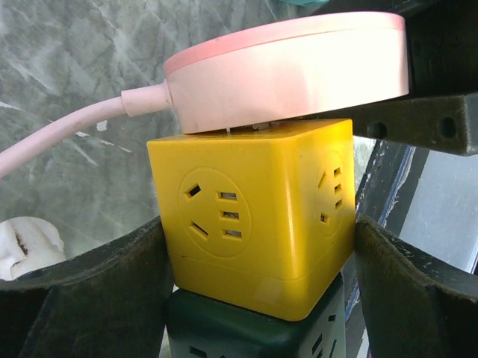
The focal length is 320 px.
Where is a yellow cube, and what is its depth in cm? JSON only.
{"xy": [256, 186], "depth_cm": 9.6}
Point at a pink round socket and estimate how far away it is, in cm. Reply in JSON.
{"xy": [320, 24], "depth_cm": 9.8}
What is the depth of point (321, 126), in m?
0.108
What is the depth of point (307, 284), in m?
0.104
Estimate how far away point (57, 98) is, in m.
0.160
